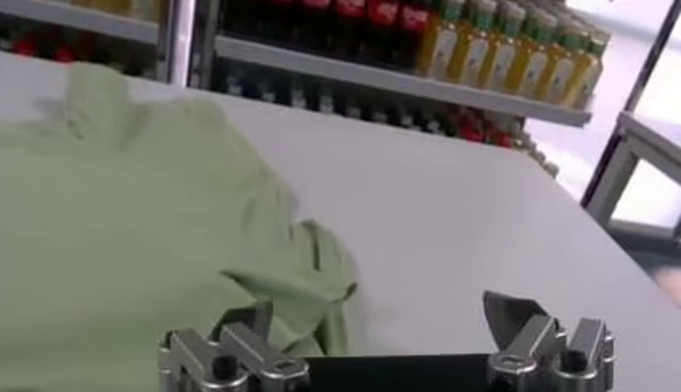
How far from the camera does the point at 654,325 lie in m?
0.397

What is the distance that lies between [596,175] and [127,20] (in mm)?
1074

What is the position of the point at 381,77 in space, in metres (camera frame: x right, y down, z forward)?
(0.089, -0.255, 1.148)

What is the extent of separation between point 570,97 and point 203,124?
101.1 cm

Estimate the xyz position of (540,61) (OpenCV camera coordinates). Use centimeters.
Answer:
(45.6, -30.5, 118.7)

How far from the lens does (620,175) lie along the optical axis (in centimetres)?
111.7

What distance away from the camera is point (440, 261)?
0.409 metres

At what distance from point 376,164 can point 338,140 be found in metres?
0.055

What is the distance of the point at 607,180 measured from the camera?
3.748 ft

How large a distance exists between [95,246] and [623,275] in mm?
420

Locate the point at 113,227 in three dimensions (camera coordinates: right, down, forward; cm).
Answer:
(-14.7, 2.0, 35.2)

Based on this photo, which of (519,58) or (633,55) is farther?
(633,55)

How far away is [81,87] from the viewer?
1.608 ft

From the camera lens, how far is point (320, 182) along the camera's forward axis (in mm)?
475

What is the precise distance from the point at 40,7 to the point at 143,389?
1004mm

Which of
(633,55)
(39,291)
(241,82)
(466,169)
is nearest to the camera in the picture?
(39,291)

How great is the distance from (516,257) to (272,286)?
0.219 metres

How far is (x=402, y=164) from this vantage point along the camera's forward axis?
55.5 cm

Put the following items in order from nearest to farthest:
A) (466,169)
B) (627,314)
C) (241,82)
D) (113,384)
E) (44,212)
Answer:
(113,384) → (44,212) → (627,314) → (466,169) → (241,82)

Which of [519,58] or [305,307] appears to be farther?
[519,58]

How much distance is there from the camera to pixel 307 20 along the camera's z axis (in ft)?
3.645

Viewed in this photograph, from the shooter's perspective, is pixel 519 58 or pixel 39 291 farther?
pixel 519 58

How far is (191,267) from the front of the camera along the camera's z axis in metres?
0.334
